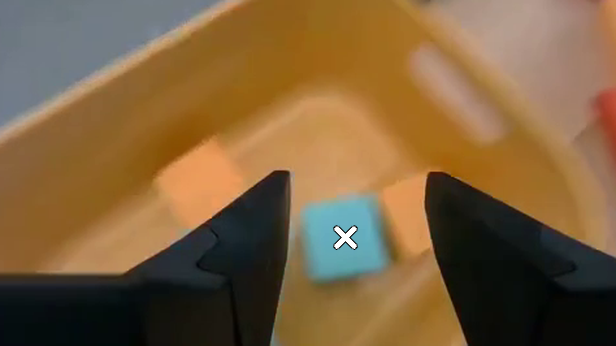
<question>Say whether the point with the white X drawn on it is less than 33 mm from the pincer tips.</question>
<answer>No.</answer>
